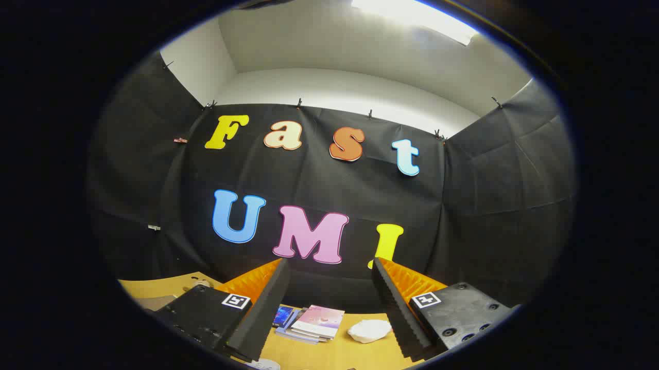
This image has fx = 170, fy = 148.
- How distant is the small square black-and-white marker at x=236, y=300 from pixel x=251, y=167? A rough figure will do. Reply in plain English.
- The actual distance between pixel x=251, y=167 and the small square black-and-white marker at x=236, y=300 is close to 999 mm.
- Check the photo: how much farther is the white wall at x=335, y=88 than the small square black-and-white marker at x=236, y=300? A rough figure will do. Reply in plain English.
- From the viewpoint, the white wall at x=335, y=88 is farther than the small square black-and-white marker at x=236, y=300 by approximately 1208 mm.
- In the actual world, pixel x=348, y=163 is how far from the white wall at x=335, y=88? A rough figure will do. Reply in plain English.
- The straight-line distance between pixel x=348, y=163 and the white wall at x=335, y=88 is 949 mm.
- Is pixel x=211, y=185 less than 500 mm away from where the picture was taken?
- No.
